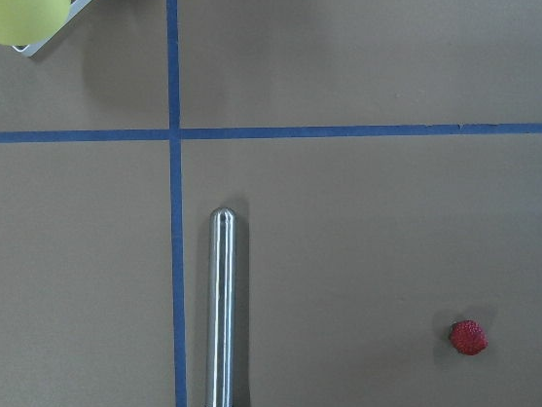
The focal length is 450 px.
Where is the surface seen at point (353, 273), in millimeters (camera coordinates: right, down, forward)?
(77, 64, 418)

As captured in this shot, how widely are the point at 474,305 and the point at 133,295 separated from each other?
1.031 ft

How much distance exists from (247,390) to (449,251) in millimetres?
226

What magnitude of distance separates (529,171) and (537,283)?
107mm

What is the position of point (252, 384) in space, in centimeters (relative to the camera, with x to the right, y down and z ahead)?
(-1.7, 16.4, 41.6)

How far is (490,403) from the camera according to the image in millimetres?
422

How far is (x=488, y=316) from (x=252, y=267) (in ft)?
0.745

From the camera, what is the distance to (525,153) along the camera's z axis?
421 mm

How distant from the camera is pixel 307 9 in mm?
414

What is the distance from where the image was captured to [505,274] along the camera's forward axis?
1.382ft

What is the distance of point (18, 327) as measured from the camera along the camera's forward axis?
16.15 inches

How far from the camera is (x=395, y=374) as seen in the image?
419mm

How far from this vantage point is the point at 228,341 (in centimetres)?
39.8

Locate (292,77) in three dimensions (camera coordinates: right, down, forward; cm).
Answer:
(2.0, -11.6, 41.5)

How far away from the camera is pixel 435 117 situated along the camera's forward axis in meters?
0.418

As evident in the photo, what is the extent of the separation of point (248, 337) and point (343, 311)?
3.56 inches

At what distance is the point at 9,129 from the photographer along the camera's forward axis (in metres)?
0.408

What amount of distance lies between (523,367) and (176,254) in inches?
13.49
